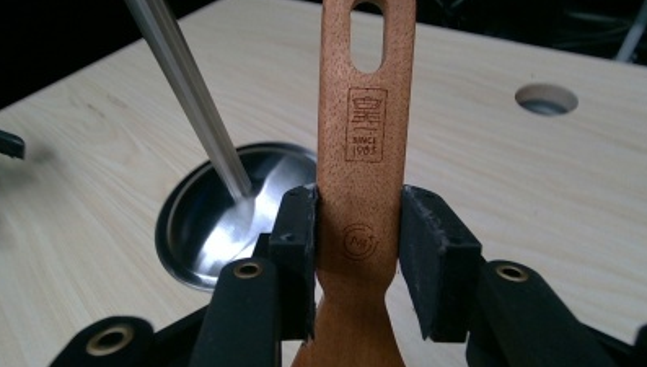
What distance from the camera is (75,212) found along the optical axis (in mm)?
306

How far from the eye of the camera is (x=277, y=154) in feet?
0.98

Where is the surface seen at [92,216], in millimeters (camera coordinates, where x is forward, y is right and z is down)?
(300, -197, 28)

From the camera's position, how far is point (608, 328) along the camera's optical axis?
0.604 ft

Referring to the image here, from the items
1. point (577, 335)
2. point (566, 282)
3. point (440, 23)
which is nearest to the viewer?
point (577, 335)

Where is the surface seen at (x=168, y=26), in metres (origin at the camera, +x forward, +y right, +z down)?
(0.172, -0.075, -0.076)

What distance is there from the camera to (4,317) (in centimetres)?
24.8

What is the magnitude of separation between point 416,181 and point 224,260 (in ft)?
0.50

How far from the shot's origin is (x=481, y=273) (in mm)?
70

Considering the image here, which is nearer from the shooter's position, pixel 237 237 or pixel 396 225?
pixel 396 225

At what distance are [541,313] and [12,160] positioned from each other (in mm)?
488

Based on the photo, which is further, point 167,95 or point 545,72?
point 167,95

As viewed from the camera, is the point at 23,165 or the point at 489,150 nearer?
the point at 489,150

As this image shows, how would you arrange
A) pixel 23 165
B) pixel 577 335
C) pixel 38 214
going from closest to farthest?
pixel 577 335
pixel 38 214
pixel 23 165

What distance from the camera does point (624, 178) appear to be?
0.787 feet

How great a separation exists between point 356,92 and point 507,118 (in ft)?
0.82

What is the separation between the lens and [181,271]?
0.25m

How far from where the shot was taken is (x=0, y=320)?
247 mm

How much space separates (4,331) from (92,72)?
365 millimetres

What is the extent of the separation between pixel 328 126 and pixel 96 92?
46.2 centimetres

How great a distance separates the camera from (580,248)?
0.21 metres

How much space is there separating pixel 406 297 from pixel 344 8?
171 mm

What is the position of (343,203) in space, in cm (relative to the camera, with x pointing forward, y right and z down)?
(9.7, 0.5, 0.5)
